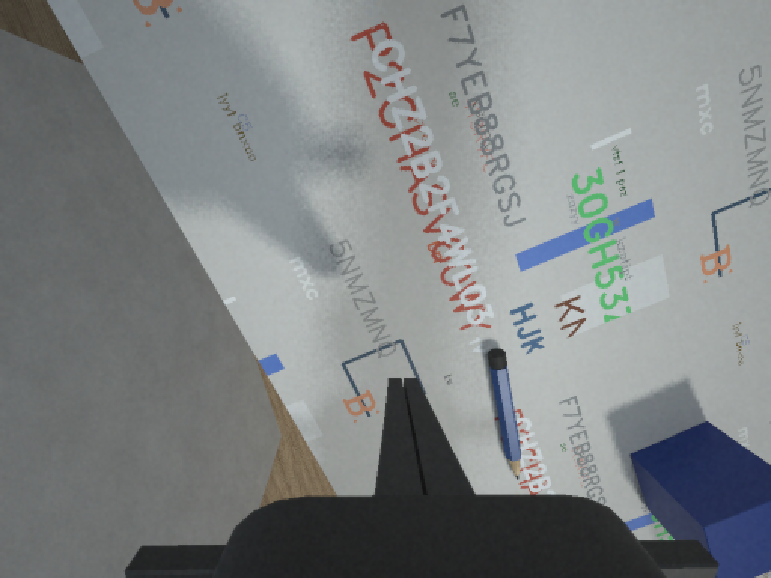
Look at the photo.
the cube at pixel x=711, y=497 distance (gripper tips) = 0.192 meters
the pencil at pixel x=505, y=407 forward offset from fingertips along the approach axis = 0.053 meters
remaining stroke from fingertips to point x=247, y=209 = 0.053 meters
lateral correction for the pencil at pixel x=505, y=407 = Right
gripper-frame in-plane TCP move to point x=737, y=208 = Right 0.183 meters, up 0.068 meters
